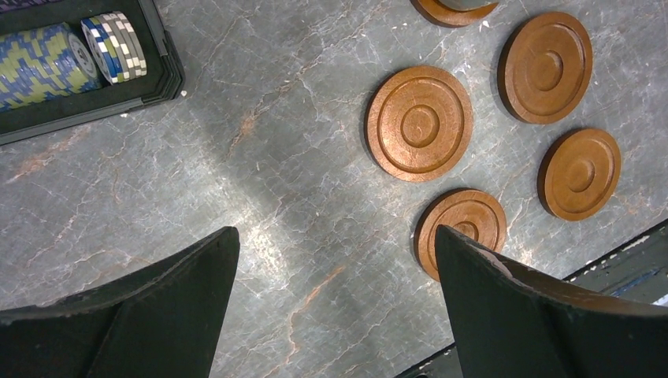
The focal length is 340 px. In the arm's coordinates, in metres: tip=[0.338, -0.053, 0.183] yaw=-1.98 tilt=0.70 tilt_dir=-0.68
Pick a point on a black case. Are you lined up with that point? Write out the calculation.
Black case: at (40, 118)
Spot straight below the gripper: (294, 172)
Error right in the picture: about -0.165 m
Error up in the picture: about 0.051 m
Picture right, in the arm's axes = (cos(yaw), sin(yaw)) = (cos(-1.98), sin(-1.98)) = (-0.398, -0.917)
Picture up, in the arm's axes = (-sin(yaw), cos(yaw)) = (0.917, -0.398)
Move = error right * picture right + error up * picture up = -0.165 * (-0.398, -0.917) + 0.051 * (0.917, -0.398) = (0.112, 0.131) m
Target = tip + move = (0.338, -0.053) + (0.112, 0.131) = (0.450, 0.078) m
Length of the move = sqrt(0.112^2 + 0.131^2) = 0.172 m
Lined up (within 0.02 m)? 0.172 >= 0.02, so no
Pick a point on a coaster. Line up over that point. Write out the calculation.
Coaster: at (421, 110)
Spot straight below the gripper: (294, 172)
Error right in the picture: about 0.121 m
Error up in the picture: about 0.056 m
Picture right, in the arm's axes = (cos(yaw), sin(yaw)) = (cos(-1.98), sin(-1.98)) = (-0.398, -0.917)
Picture up, in the arm's axes = (-sin(yaw), cos(yaw)) = (0.917, -0.398)
Move = error right * picture right + error up * picture up = 0.121 * (-0.398, -0.917) + 0.056 * (0.917, -0.398) = (0.003, -0.133) m
Target = tip + move = (0.338, -0.053) + (0.003, -0.133) = (0.341, -0.186) m
Length of the move = sqrt(0.003^2 + (-0.133)^2) = 0.133 m
Lined up to begin with (within 0.02 m)? 0.133 >= 0.02, so no
